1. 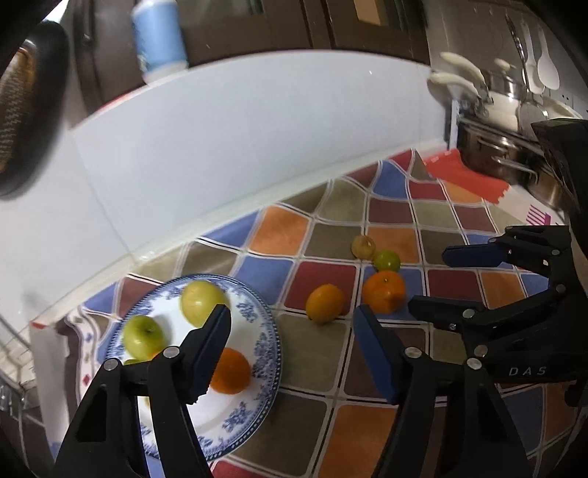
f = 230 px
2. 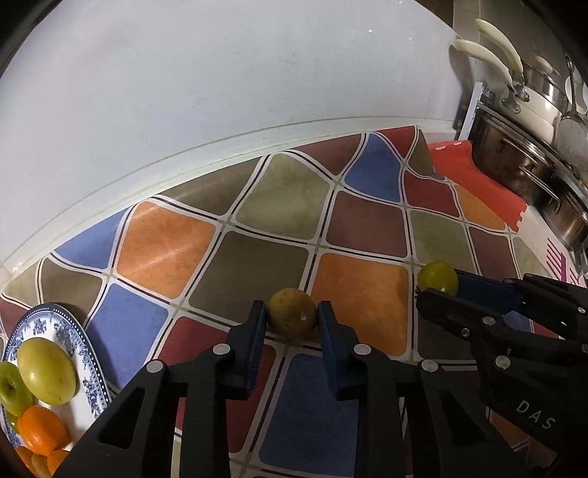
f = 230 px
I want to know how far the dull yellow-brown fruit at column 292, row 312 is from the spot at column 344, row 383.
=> 0.052 metres
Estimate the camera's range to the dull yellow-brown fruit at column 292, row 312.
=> 0.113 metres
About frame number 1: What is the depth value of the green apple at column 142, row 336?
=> 0.173 metres
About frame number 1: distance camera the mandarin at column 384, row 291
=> 0.184 metres
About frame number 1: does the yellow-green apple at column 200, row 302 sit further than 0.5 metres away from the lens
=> nope
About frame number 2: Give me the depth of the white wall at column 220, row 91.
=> 0.134 metres
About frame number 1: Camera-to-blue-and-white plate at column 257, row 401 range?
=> 0.147 metres
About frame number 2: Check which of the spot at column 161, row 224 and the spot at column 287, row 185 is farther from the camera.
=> the spot at column 287, row 185
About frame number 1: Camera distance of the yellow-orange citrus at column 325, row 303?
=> 0.194 metres
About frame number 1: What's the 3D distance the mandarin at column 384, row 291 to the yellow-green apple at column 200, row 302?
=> 0.168 metres
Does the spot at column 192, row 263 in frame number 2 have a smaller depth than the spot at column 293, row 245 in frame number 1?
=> yep
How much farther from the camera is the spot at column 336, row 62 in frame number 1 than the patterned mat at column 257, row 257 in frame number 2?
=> 0.079 metres
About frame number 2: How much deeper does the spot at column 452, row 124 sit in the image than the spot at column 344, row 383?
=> 0.250 metres
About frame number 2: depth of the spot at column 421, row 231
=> 0.182 metres
